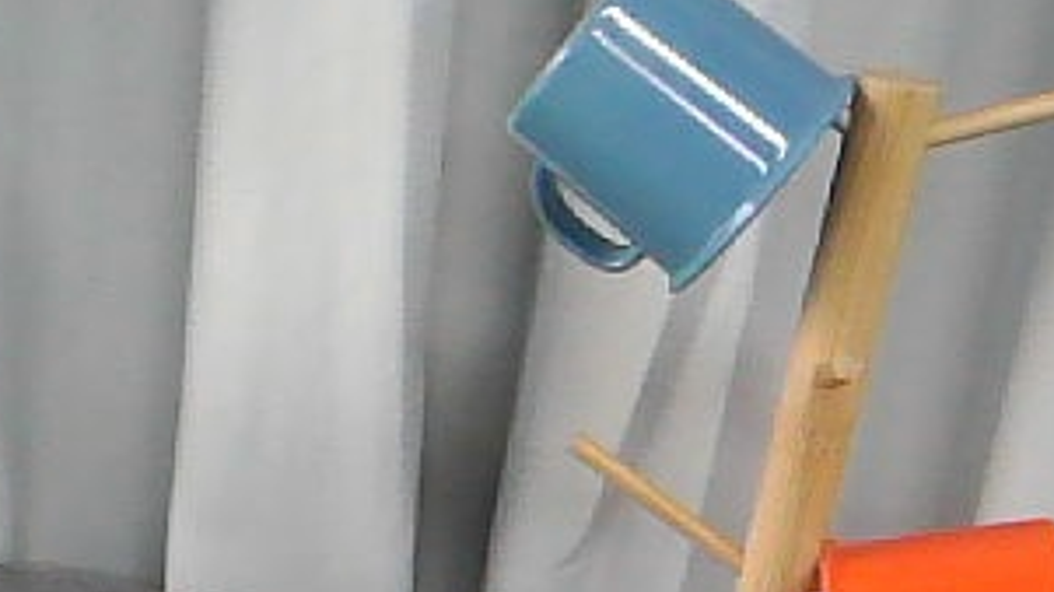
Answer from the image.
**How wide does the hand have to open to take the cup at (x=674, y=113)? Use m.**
0.066 m

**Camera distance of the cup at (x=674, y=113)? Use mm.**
441 mm

